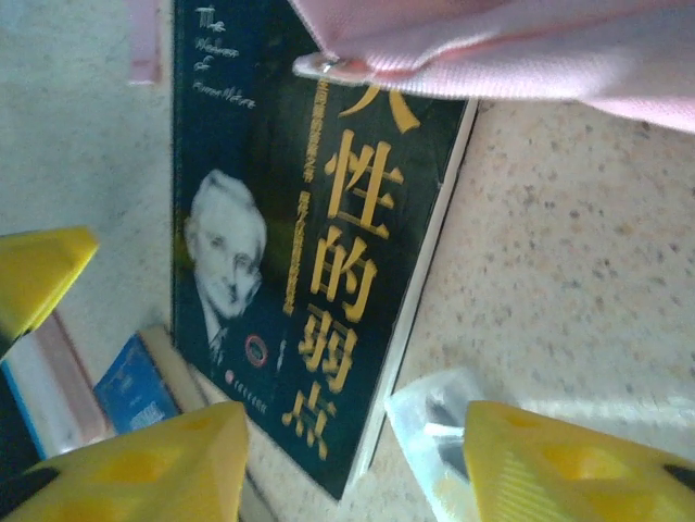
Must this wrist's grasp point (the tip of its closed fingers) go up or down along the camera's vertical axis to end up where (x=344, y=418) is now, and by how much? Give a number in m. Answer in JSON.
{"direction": "down", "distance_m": 0.032}

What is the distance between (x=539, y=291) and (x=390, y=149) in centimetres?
6.9

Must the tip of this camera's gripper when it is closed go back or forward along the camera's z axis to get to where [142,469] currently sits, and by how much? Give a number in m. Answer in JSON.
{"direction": "back", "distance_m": 0.021}

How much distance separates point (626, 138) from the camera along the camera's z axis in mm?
118

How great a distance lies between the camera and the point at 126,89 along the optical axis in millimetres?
247

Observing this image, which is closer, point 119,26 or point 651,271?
point 651,271

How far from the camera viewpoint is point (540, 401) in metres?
0.152

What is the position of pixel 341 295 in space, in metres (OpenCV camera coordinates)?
(-0.003, 0.012, 0.172)

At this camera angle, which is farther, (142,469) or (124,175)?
(124,175)

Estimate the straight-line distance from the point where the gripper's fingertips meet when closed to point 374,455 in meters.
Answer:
0.131

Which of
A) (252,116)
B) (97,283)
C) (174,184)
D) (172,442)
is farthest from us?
(97,283)

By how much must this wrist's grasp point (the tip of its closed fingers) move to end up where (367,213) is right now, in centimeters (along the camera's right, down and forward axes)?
(0.5, -5.3, 6.1)

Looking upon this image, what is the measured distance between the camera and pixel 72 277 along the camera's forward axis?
0.179m

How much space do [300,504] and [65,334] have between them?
0.306 m

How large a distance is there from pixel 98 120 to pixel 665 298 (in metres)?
0.315

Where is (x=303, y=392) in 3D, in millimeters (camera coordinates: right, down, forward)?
(-22, 60, 201)

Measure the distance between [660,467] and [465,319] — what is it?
100mm

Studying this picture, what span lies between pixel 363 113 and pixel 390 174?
23mm

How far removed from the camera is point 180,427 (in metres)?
0.077

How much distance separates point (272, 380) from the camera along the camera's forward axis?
214 millimetres

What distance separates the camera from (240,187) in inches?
7.50

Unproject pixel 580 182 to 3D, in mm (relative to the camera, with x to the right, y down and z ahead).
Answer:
(70, -25, 127)

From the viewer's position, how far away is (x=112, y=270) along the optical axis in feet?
1.051

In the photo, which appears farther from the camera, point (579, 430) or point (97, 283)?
point (97, 283)

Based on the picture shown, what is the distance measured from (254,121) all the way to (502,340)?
0.130 m

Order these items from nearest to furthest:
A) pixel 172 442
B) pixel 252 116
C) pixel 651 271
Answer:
pixel 172 442 → pixel 651 271 → pixel 252 116

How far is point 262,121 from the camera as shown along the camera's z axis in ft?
0.566
